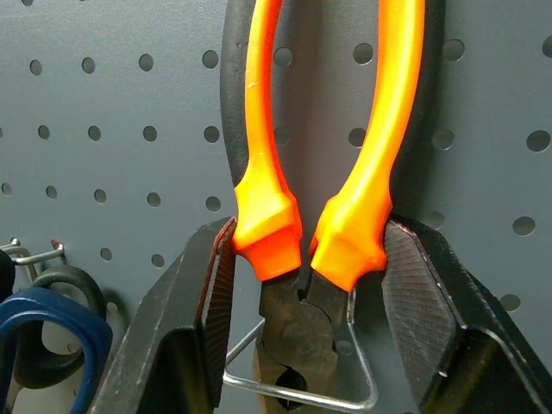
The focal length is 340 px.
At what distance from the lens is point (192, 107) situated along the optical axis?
11.4cm

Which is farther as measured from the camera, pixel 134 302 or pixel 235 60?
pixel 134 302

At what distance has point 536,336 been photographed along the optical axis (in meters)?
0.109

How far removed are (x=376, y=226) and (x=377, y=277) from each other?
0.031 m

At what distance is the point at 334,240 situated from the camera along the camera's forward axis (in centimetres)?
8.4

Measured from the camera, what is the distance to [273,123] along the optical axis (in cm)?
10.6

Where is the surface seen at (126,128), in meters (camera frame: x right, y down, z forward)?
(-0.053, -0.028, 0.122)

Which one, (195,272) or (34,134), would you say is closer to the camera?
(195,272)

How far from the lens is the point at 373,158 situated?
82 mm

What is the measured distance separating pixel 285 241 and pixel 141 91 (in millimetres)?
75

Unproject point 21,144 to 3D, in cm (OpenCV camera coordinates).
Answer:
(-10.0, -2.5, 13.5)

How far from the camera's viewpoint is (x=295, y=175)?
0.108 meters

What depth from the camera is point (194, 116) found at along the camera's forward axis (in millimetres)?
115

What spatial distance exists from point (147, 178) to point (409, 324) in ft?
0.323

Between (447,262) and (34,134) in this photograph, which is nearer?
(447,262)

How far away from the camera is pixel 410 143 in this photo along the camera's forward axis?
0.282 ft

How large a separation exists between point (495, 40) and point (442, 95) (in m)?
0.018

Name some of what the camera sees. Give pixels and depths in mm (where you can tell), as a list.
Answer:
- wire hook [298,398]
- pliers [263,207]: 87 mm
